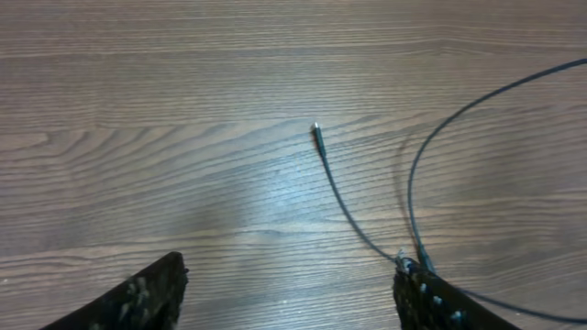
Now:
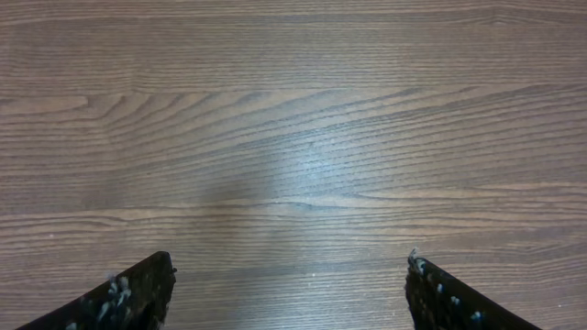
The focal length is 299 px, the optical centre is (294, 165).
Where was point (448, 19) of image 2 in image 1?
[399, 51]
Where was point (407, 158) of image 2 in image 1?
[370, 181]
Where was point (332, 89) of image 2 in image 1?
[295, 118]
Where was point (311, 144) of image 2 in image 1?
[277, 172]
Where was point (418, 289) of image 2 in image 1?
on the gripper
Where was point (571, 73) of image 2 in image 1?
[510, 98]
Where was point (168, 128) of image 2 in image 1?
[133, 162]
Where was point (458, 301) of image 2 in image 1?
on the gripper
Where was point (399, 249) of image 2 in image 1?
[367, 270]
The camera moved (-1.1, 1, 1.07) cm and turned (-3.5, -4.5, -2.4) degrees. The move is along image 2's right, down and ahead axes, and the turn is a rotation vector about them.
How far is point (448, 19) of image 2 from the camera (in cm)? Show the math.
Match in image 1: (399, 51)
Lens distortion: small
Corrected for the turn = (399, 51) rotated by (3.5, 4.5, 2.4) degrees = (435, 31)
Disparity in x = 435 - 448 = -13 px
Pixels from centre = 435 - 294 = 141 px
Depth = (focal length * move right - pixels from centre * move ahead) / disparity = (299 * (-1.1) - 141 * 1.07) / (-13) = (-328.9 - 150.87) / (-13) = -479.77 / (-13) = 36.9 cm
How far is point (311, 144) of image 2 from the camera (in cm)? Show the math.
Match in image 1: (277, 172)
Lens distortion: small
Corrected for the turn = (277, 172) rotated by (3.5, 4.5, 2.4) degrees = (301, 154)
Disparity in x = 301 - 311 = -10 px
Pixels from centre = 301 - 294 = 7 px
Depth = (focal length * move right - pixels from centre * move ahead) / disparity = (299 * (-1.1) - 7 * 1.07) / (-10) = (-328.9 - 7.49) / (-10) = -336.39 / (-10) = 33.6 cm
